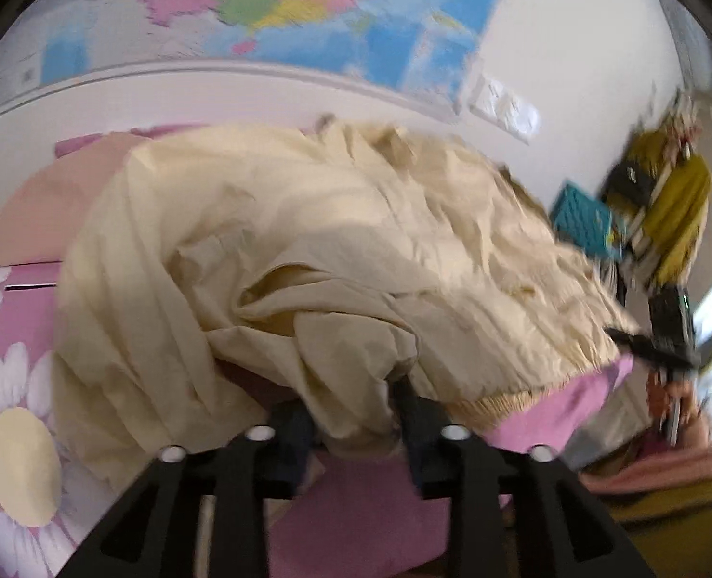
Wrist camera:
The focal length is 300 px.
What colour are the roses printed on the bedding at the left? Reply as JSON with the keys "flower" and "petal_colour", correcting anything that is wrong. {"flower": "daisy-like, not roses", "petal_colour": "white"}
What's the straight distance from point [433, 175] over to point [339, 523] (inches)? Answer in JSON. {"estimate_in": 17.8}
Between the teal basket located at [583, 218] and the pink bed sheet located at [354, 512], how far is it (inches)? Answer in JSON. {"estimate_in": 41.9}
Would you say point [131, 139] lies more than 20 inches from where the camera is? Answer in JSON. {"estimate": false}
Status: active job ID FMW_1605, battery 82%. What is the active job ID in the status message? The active job ID is FMW_1605.
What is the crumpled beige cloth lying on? A bed with a pink sheet
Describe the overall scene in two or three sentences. A large, rumpled beige cloth lies across a bed against a white wall, with black gripper jaws in the foreground. A colourful map hangs above the bed. At the right are hanging clothes, a teal item and a hand holding another black device.
